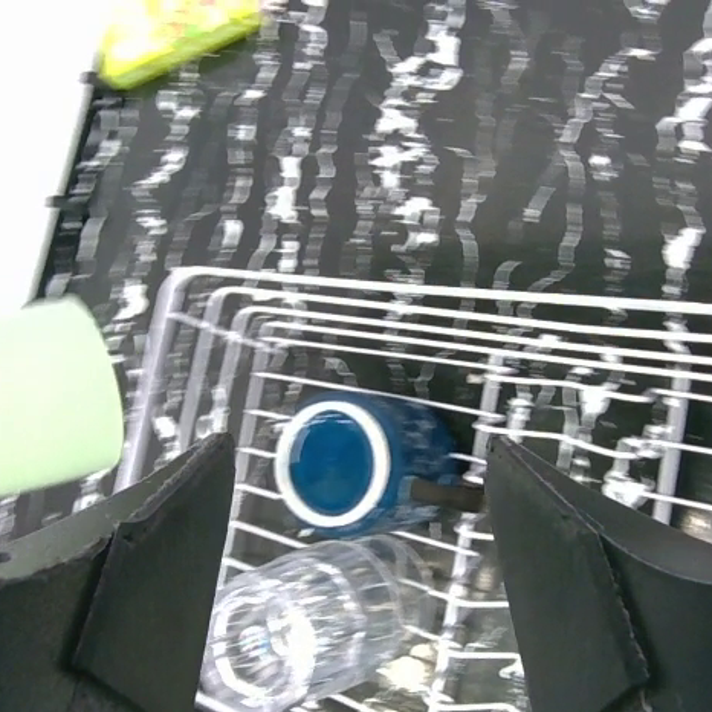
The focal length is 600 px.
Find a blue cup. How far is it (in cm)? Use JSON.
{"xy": [350, 454], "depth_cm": 33.5}
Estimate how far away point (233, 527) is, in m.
0.49
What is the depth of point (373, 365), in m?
0.46
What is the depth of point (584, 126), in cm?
42.0
